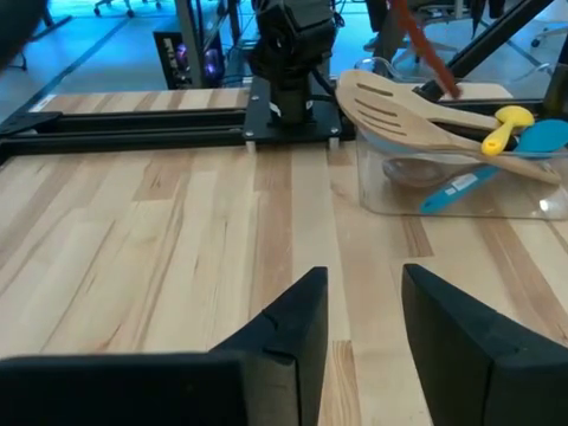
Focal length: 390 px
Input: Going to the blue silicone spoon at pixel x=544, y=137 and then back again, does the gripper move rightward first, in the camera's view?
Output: yes
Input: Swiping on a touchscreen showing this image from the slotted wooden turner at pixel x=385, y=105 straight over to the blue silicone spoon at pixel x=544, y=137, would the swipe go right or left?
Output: right
